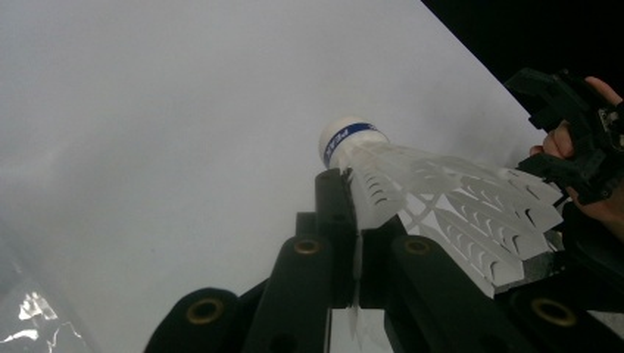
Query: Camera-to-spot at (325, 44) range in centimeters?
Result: 37.5
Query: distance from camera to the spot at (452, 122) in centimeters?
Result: 41.0
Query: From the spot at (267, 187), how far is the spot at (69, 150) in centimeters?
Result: 15.3
